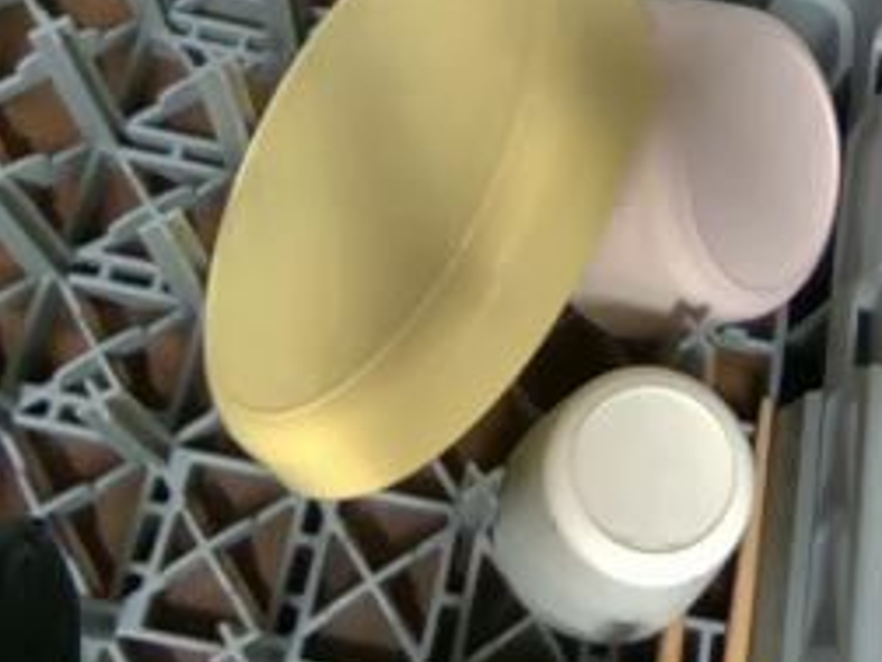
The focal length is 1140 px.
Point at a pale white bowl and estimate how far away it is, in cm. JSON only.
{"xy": [729, 159], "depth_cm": 34.5}
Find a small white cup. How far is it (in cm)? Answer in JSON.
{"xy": [635, 488], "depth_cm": 29.7}
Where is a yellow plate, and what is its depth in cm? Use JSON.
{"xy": [421, 183], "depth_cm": 28.7}
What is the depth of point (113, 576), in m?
0.360
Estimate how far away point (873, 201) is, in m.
0.364
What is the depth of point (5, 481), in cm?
37.4
